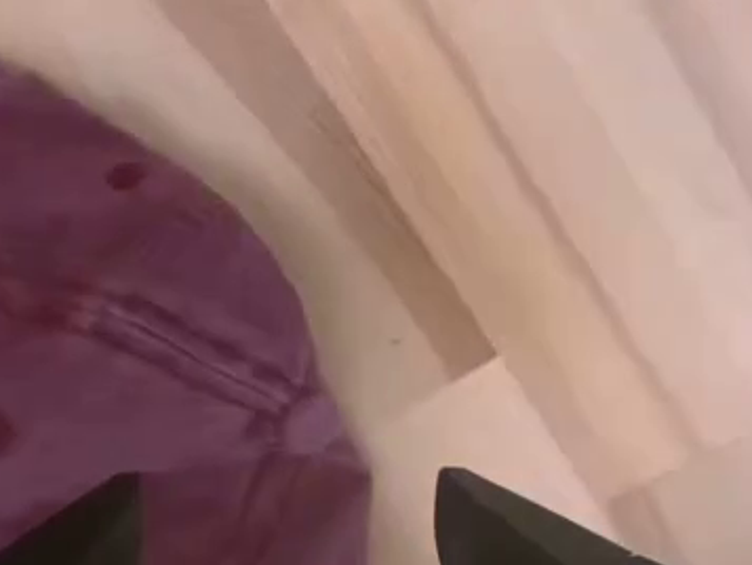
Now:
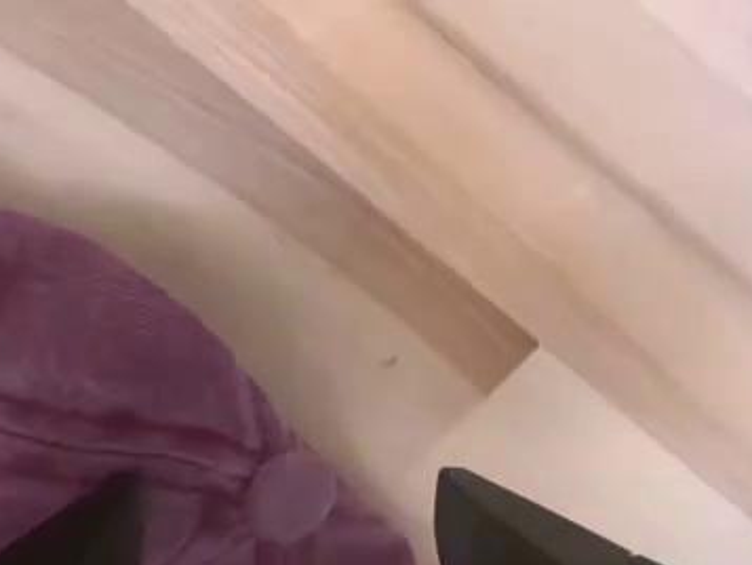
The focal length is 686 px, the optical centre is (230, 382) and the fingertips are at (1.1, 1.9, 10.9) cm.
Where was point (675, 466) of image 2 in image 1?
[564, 463]
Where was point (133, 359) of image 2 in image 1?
[252, 308]
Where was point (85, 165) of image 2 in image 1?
[219, 137]
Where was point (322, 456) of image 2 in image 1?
[328, 397]
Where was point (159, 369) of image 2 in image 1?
[265, 320]
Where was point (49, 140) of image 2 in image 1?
[198, 111]
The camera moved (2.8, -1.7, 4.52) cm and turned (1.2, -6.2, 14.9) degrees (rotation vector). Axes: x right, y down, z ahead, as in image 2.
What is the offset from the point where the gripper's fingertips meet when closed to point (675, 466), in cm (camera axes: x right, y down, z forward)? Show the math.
Match in image 1: (564, 463)
Lens distortion: small
Without the rotation = (564, 463) rotated by (-1.2, 6.2, -14.9) degrees = (674, 379)
Disparity in y = 379 - 466 = -87 px
Pixels from centre = 379 - 382 = -3 px
Depth = (focal length * move down - pixels from centre * move ahead) / disparity = (686 * (-1.7) - (-3) * 4.52) / (-87) = (-1166.2 - (-13.56)) / (-87) = -1152.64 / (-87) = 13.2 cm
Right of the camera = (x - centre x) * depth / focal length = (675 - 230) * 13.2 / 686 = 8.6 cm
Down from the camera = (y - centre y) * depth / focal length = (466 - 382) * 13.2 / 686 = 1.6 cm
From the fingertips = (right, down, depth) - fingertips = (8.6, 1.6, 13.2) - (1.1, 1.9, 10.9) = (7.5, -0.3, 2.3) cm
If I closed now, would that point be between the fingertips? no
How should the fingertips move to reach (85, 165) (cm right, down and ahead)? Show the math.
Match in image 1: (219, 137)
Lens distortion: small
Without the rotation = (219, 137) rotated by (-1.2, 6.2, -14.9) degrees = (232, 155)
Disparity in x = 232 - 85 = 147 px
Pixels from centre = 232 - 230 = 2 px
Depth = (focal length * move right - pixels from centre * move ahead) / disparity = (686 * 2.8 - 2 * 4.52) / 147 = (1920.8 - 9.04) / 147 = 1911.76 / 147 = 13.0 cm
Right of the camera = (x - centre x) * depth / focal length = (85 - 230) * 13.0 / 686 = -2.7 cm
Down from the camera = (y - centre y) * depth / focal length = (165 - 382) * 13.0 / 686 = -4.1 cm
From the fingertips = (right, down, depth) - fingertips = (-2.7, -4.1, 13.0) - (1.1, 1.9, 10.9) = (-3.8, -6.0, 2.1) cm
If I closed now, would that point be between the fingertips? no
